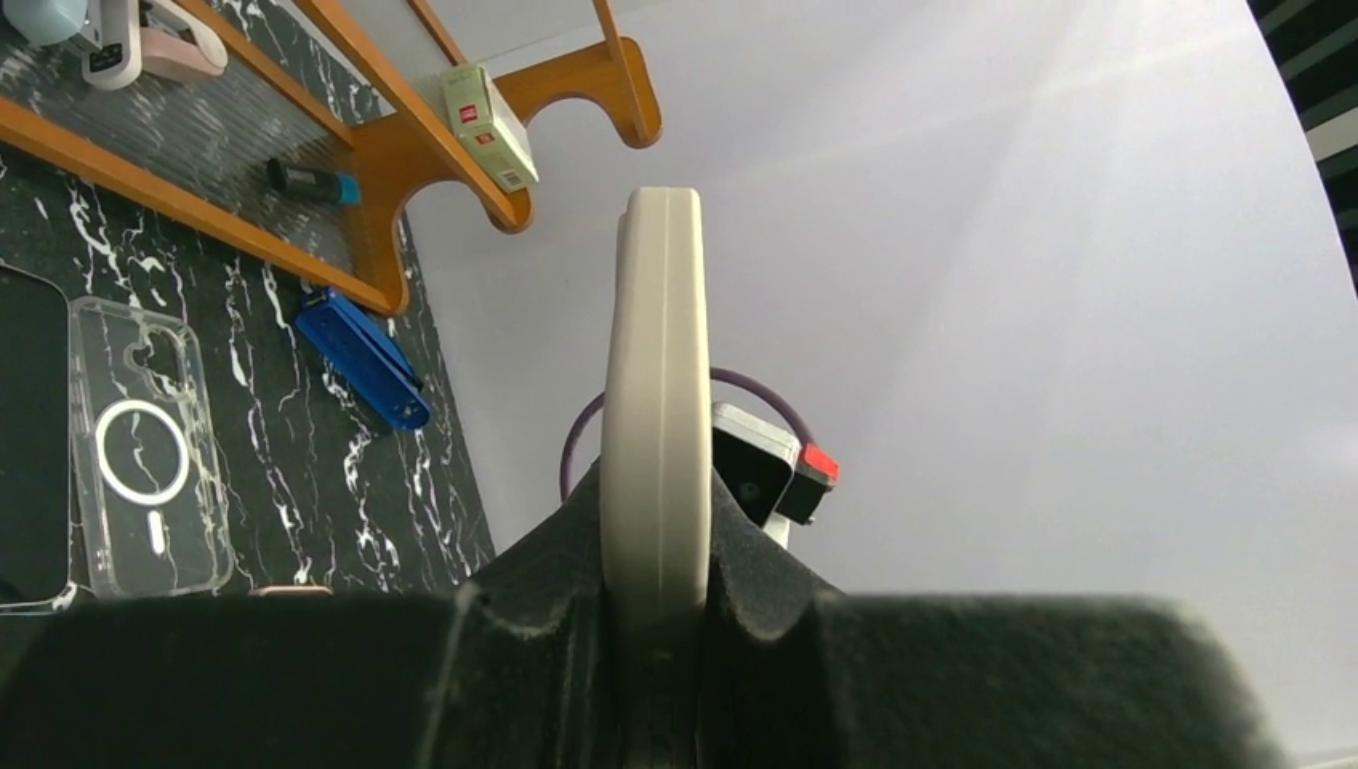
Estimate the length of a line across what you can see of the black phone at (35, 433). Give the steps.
Physical size ≈ 14.4 cm
Endpoints: (35, 277), (35, 603)
Apparent size = 603 − 277 = 326 px
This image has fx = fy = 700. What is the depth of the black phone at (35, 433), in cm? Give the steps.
Depth = focal length × physical size / apparent size = 700 × 14.4 / 326 = 30.9 cm
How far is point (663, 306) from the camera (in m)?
0.097
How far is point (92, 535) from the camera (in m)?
0.310
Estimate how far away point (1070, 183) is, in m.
0.767
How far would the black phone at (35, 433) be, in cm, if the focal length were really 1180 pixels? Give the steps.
Depth = focal length × physical size / apparent size = 1180 × 14.4 / 326 = 52.1 cm
